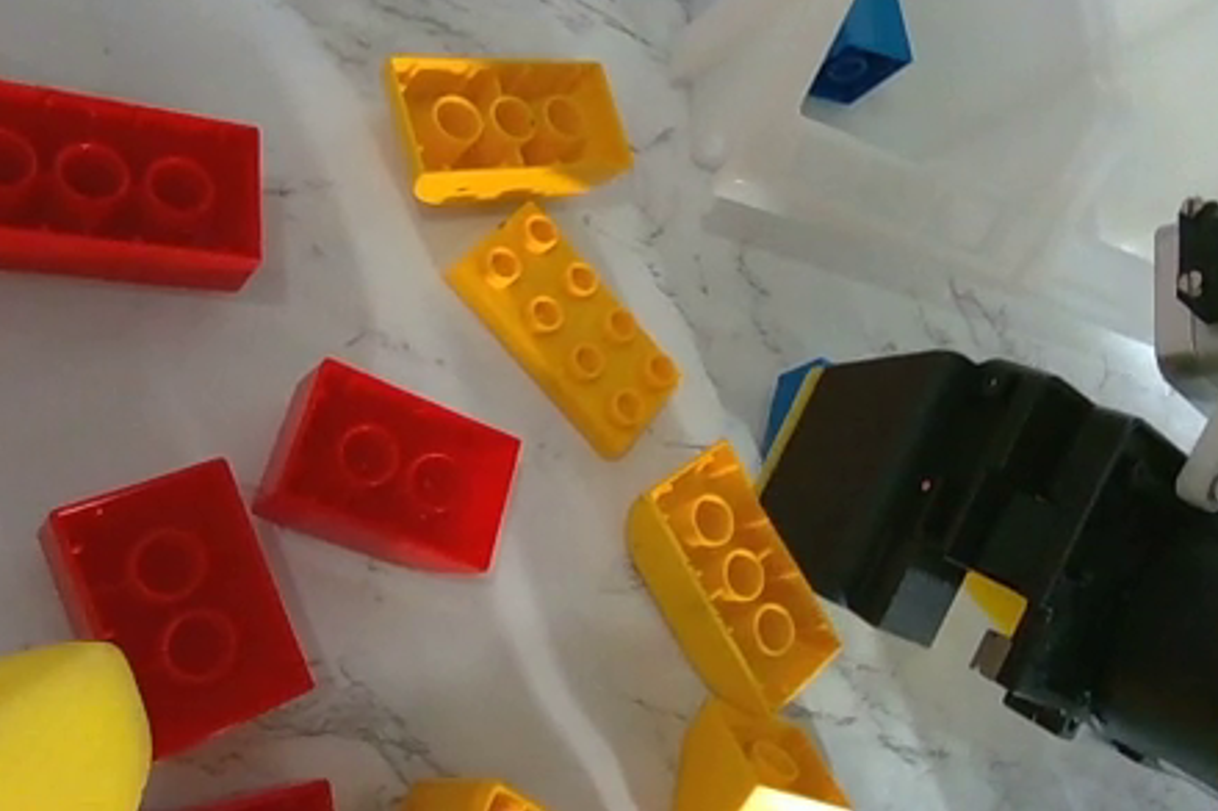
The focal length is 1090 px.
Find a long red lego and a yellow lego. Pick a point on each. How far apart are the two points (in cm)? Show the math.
Long red lego: pixel (17, 178), depth ≈ 20.3 cm
Yellow lego: pixel (541, 297), depth ≈ 27.3 cm
Difference across the image ≈ 9.3 cm
Depth difference = 27.3 − 20.3 = 7.0 cm
Straight-line distance = √(difference across the image² + depth difference²) = √(9.3² + 7.0²) = 11.6 cm
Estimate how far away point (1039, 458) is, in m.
0.222
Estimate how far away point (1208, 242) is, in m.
0.245
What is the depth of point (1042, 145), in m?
0.343
